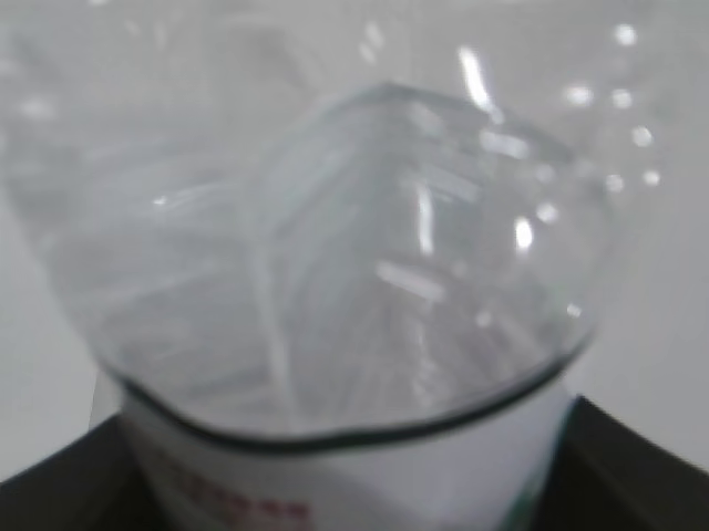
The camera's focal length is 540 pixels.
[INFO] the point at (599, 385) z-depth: 0.340 metres
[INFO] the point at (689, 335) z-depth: 0.332 metres
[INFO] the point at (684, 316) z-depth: 0.336 metres
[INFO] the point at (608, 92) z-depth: 0.404 metres
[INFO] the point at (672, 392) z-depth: 0.333 metres
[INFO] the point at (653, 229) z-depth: 0.357 metres
